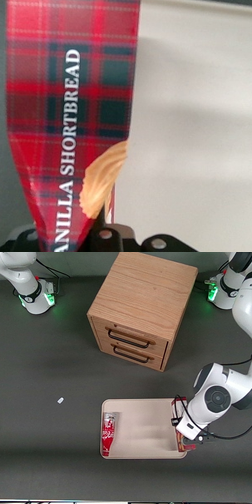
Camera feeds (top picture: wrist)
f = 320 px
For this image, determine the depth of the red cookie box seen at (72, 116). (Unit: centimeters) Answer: 9.6 centimeters.
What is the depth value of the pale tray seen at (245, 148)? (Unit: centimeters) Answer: 28.3 centimeters.
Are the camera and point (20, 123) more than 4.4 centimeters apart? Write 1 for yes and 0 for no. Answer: 1
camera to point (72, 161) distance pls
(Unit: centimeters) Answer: 9.8 centimeters.
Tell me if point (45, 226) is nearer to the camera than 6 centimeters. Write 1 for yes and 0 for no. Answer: 0
